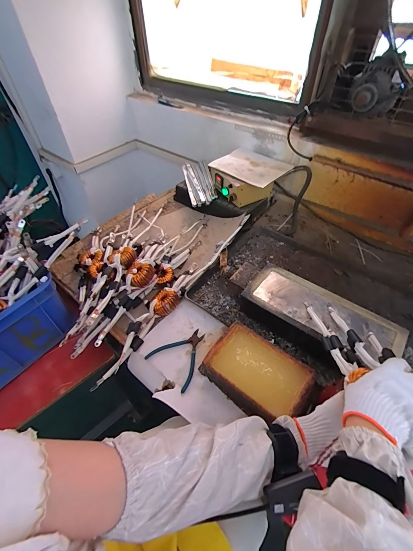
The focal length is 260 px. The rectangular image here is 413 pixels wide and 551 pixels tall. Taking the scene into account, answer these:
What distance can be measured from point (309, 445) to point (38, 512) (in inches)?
12.81

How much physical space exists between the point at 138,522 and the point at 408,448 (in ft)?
0.965

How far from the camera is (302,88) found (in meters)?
0.864

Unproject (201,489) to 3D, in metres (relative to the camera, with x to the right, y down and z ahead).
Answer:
(-0.006, 0.226, 0.275)

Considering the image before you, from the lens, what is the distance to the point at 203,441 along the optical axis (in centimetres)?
31.5

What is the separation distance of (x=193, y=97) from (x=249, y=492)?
4.387 feet

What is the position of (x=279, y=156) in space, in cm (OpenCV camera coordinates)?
(27.7, -45.4, 98.9)

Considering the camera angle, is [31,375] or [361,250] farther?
[361,250]

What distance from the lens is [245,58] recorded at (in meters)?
1.153

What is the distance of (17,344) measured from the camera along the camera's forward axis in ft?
2.107

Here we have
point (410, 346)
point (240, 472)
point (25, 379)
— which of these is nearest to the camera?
point (240, 472)

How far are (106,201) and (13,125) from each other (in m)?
0.690

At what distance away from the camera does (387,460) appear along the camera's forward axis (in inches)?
9.71

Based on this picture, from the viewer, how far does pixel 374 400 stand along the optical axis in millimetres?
305

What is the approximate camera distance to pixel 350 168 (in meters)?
0.854

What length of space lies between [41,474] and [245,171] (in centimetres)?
94.0

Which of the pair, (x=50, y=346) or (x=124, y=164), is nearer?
(x=50, y=346)

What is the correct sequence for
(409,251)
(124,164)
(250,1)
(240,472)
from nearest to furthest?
(240,472) → (409,251) → (250,1) → (124,164)

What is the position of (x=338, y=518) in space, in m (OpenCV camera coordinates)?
(0.106, 0.195, 0.209)

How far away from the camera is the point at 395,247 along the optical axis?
2.838ft

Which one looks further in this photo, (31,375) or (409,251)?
(409,251)

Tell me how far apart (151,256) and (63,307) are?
0.283 metres

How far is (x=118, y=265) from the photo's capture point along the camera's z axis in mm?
756
